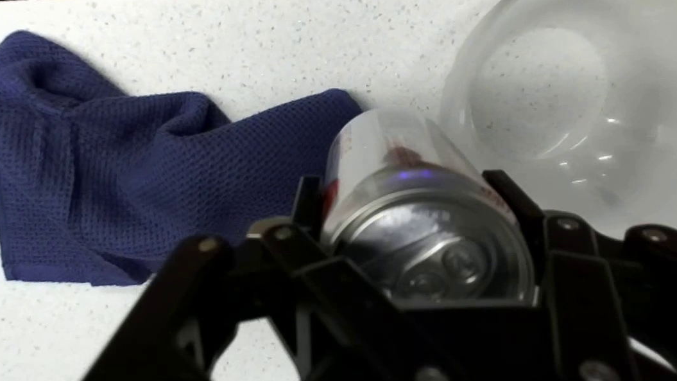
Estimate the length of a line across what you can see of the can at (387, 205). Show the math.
True size ≈ 5.2 cm
Edge pixels: (323, 205), (506, 205)
Size in the image = 506 - 323 = 183 px
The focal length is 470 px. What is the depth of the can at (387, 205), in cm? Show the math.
Depth = focal length × true size / size in the image = 470 × 5.2 / 183 = 13.4 cm
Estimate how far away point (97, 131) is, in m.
0.320
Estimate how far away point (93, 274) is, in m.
0.375
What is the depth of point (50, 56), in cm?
31.8
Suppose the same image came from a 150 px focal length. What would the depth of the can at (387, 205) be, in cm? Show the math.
Depth = focal length × true size / size in the image = 150 × 5.2 / 183 = 4.3 cm
